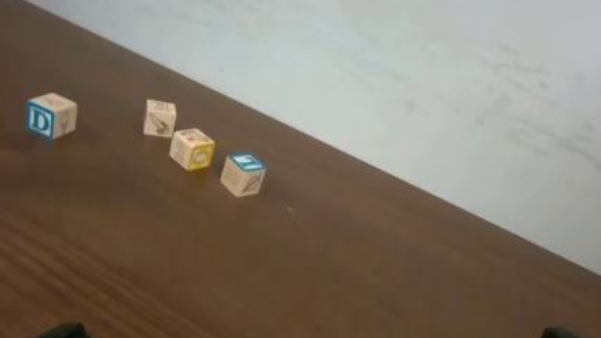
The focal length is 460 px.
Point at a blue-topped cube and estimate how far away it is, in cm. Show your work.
Location: (240, 173)
Edge pixels: (236, 195), (249, 154)
Size in pixels = √((249 − 236)² + (195 − 154)²) = 43 px
Physical size ≈ 4.3 cm
Depth = focal length × physical size / size in pixels = 460 × 4.3 / 43 = 46.0 cm
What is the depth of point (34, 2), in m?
0.724
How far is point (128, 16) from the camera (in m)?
0.680
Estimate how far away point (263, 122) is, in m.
0.640
